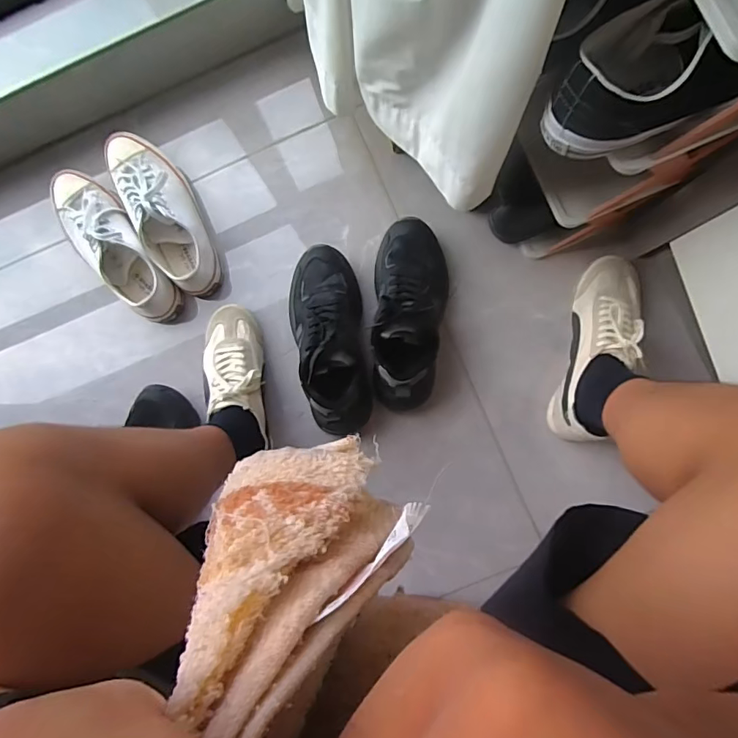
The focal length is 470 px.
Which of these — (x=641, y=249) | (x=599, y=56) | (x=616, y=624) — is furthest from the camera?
(x=641, y=249)

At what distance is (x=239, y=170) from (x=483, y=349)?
0.523 meters

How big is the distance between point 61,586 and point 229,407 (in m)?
0.459

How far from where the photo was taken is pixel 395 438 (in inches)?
31.13

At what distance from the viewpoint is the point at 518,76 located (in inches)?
16.13

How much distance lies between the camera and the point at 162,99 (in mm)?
886

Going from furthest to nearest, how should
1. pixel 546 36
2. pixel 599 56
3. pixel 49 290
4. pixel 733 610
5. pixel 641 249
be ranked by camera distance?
pixel 49 290 > pixel 641 249 > pixel 599 56 > pixel 546 36 > pixel 733 610

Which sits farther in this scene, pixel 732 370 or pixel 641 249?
pixel 641 249

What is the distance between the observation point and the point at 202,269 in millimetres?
772

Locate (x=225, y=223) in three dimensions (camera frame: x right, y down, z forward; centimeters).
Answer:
(-25.5, -25.8, 83.1)

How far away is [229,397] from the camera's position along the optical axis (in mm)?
705

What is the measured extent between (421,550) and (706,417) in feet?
1.717

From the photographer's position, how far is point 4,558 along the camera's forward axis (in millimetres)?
226

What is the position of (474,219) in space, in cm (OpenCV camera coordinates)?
(17.5, -25.0, 78.2)

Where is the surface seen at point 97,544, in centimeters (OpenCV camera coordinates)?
(-15.1, 9.7, 26.0)

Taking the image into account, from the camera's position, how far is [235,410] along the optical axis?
27.61 inches

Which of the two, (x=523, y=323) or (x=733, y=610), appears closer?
(x=733, y=610)

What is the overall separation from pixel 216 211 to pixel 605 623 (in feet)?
2.674

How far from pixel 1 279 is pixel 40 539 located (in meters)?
0.923

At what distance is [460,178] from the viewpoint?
590 millimetres

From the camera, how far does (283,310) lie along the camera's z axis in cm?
79.9

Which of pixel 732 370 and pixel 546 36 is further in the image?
pixel 732 370

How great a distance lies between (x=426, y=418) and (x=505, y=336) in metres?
0.194
